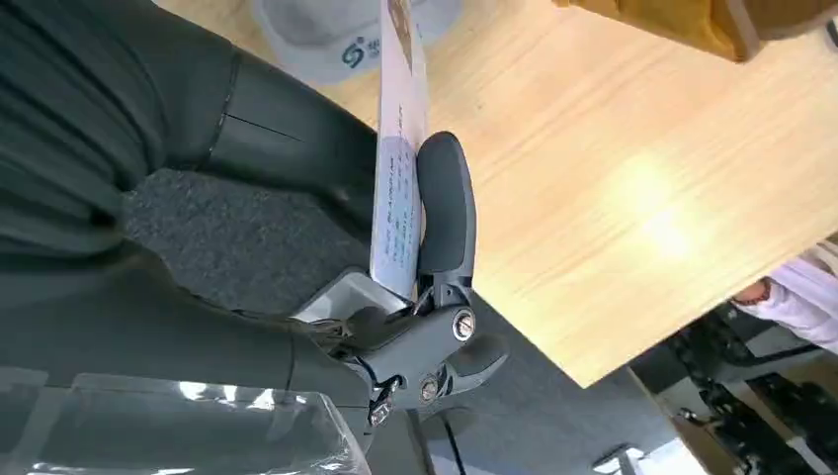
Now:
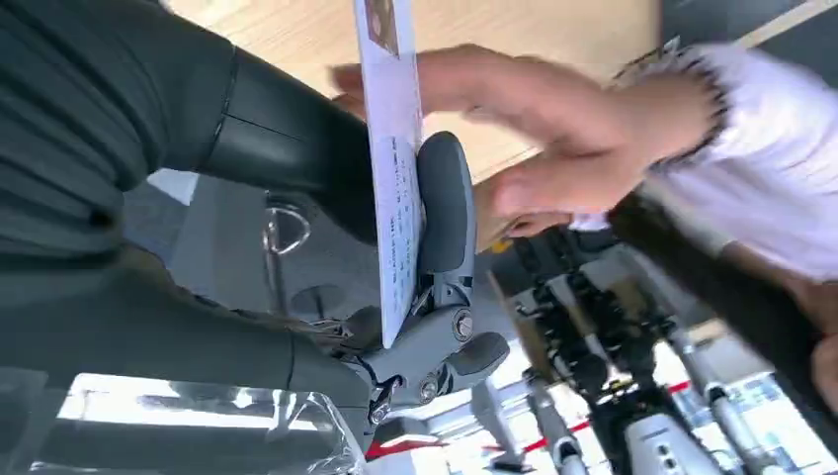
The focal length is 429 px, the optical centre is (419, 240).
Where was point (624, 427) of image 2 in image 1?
out of view
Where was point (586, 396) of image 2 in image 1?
out of view
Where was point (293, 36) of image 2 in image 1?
[516, 209]
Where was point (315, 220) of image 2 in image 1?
hidden
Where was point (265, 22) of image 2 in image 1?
[489, 202]
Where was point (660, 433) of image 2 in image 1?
out of view
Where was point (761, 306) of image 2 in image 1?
out of view
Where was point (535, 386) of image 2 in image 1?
out of view
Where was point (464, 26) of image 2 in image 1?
[708, 152]
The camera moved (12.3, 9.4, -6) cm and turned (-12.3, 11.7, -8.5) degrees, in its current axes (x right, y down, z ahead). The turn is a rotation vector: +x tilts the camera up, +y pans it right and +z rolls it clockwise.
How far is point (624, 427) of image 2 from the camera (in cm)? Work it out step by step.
Match in image 1: out of view, so can't triangulate
Estimated depth ≈ 147.4 cm
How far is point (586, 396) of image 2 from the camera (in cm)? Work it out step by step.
Match in image 1: out of view, so can't triangulate
Estimated depth ≈ 162.5 cm
